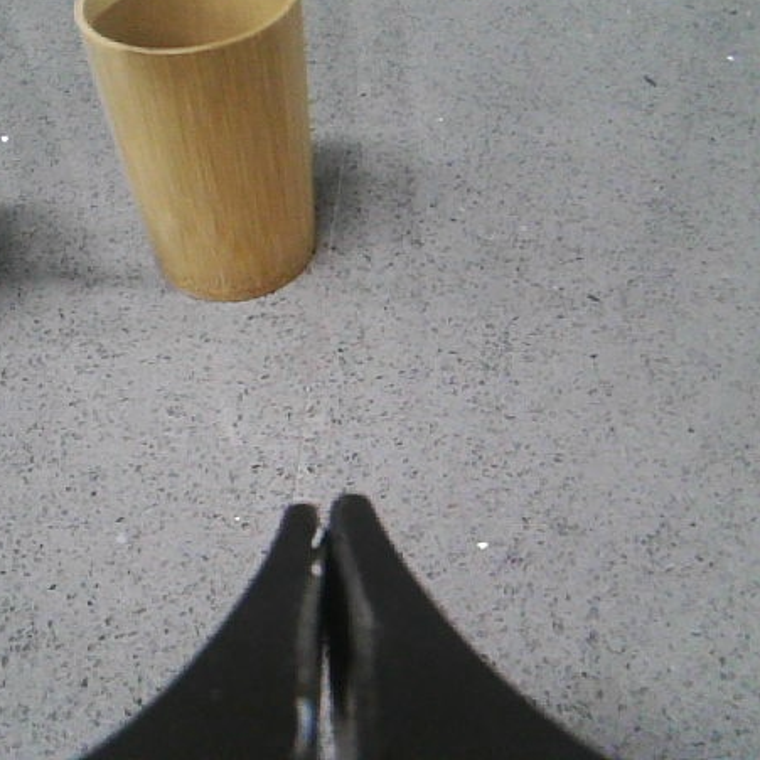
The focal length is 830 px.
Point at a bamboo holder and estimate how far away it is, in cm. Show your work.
Location: (145, 19)
Endpoints: (113, 131), (306, 117)
Apparent size = √((306 − 113)² + (131 − 117)²) = 194 px
Actual size ≈ 7.7 cm
Depth = focal length × actual size / apparent size = 830 × 7.7 / 194 = 32.9 cm
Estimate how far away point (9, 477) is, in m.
0.329
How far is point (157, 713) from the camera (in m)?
0.067
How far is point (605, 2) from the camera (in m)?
0.529
